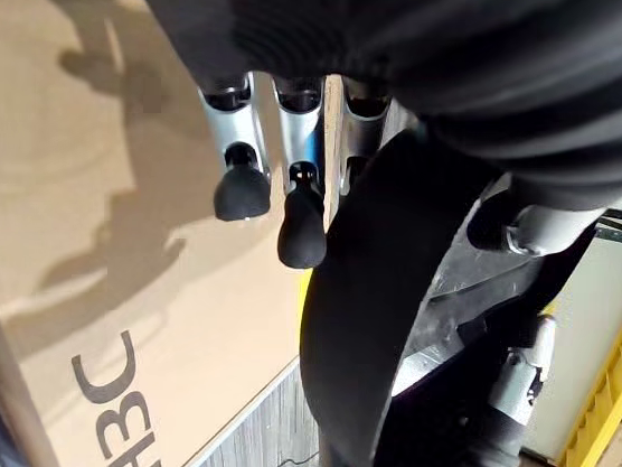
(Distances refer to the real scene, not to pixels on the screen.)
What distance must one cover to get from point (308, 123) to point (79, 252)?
0.17 m

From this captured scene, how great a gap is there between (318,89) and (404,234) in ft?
0.16

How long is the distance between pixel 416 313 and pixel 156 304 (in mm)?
219

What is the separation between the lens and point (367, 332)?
101 millimetres

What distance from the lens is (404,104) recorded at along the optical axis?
6.8 cm

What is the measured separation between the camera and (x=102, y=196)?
8.25 inches

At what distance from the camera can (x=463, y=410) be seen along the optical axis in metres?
0.16

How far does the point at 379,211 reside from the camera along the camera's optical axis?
0.350 feet

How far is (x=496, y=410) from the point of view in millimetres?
149

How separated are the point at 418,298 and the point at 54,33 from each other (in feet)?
0.66

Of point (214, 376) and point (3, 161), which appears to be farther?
point (214, 376)

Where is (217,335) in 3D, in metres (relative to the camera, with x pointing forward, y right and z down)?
(0.312, -0.084, 0.092)

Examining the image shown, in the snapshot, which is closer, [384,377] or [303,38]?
[303,38]

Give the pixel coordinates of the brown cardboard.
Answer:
(111, 250)

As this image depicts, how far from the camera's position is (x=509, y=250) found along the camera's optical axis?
0.10 meters

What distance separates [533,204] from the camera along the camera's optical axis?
8.2 centimetres

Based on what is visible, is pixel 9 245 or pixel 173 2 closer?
pixel 173 2

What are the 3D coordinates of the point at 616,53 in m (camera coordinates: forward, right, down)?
(0.043, 0.038, -0.022)
